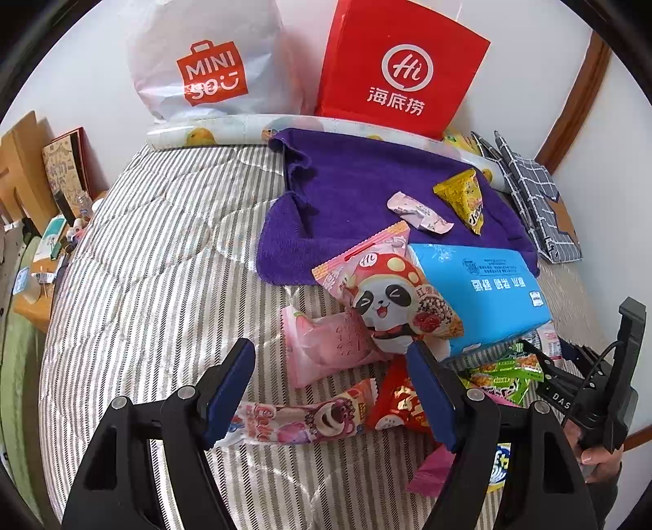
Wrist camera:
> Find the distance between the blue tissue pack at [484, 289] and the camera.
0.164 m
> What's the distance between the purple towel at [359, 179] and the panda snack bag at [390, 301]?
0.218 m
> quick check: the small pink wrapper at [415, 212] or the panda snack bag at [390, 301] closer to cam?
the panda snack bag
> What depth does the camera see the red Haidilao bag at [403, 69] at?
0.271 m
